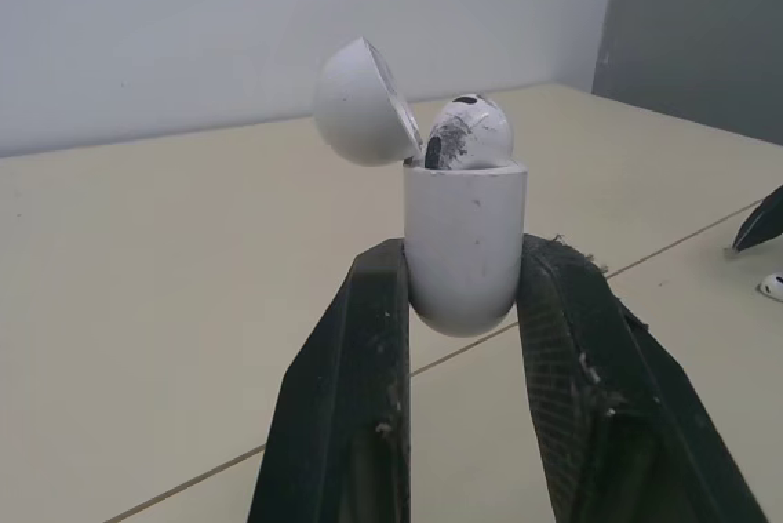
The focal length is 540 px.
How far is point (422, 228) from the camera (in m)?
0.083
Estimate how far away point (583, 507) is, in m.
0.064
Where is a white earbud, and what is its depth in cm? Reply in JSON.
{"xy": [472, 135], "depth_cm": 8.3}
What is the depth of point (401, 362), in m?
0.065
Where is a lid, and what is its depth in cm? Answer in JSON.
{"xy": [365, 120], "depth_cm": 8.4}
